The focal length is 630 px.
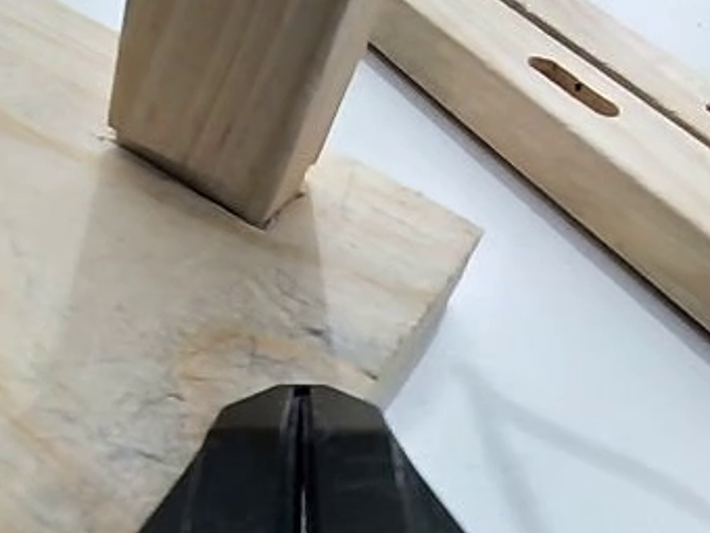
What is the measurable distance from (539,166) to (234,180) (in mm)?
104

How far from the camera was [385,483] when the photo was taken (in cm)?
6.8

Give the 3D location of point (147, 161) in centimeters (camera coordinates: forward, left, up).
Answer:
(13.6, 4.4, 2.2)

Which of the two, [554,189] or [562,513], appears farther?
[554,189]

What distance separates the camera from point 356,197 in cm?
13.6

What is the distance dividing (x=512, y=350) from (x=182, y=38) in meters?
0.10

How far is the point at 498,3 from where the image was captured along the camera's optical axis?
0.24 metres

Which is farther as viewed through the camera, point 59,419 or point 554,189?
point 554,189

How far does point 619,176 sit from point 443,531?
0.14 m

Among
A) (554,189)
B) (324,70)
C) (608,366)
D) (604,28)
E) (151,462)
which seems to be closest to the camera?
(151,462)

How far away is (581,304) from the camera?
16.6cm

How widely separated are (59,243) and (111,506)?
53 mm

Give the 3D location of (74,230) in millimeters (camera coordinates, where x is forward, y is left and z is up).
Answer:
(116, 52, 7)

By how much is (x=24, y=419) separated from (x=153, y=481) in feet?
0.07

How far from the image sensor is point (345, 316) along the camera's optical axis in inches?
4.71

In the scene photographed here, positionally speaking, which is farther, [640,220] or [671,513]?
[640,220]

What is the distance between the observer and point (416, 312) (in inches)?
4.89

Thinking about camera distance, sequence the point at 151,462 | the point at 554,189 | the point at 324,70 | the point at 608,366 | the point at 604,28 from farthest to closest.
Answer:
the point at 604,28, the point at 554,189, the point at 608,366, the point at 324,70, the point at 151,462

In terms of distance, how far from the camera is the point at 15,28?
0.513 feet

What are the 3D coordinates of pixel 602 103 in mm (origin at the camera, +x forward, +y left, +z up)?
(207, -73, 47)

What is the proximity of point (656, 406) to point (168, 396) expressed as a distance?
10.9 centimetres

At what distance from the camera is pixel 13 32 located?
0.15 metres

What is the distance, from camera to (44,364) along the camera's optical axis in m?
0.09
